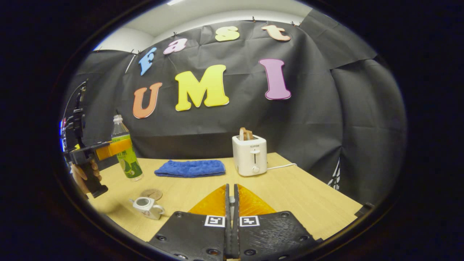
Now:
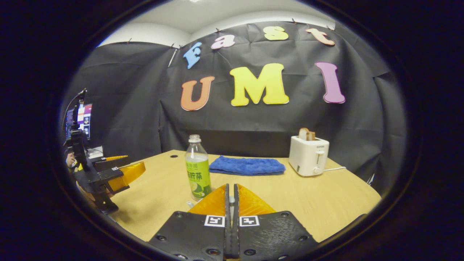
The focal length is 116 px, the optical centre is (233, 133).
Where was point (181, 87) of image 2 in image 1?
[133, 95]
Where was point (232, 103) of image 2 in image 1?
[177, 108]
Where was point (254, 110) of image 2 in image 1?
[197, 114]
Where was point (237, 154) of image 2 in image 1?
[185, 158]
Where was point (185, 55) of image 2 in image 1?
[140, 61]
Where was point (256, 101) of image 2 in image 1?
[197, 105]
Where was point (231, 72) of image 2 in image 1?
[176, 77]
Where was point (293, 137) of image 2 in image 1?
[233, 138]
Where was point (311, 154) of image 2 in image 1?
[246, 154]
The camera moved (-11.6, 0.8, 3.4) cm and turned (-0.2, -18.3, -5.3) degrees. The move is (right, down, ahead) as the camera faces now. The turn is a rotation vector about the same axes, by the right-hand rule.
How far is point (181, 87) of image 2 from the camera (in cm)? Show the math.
Match in image 1: (133, 95)
Lens distortion: too large to triangulate
Depth ≈ 87.8 cm
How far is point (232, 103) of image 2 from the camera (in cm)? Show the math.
Match in image 1: (177, 108)
Lens distortion: too large to triangulate
Depth ≈ 71.5 cm
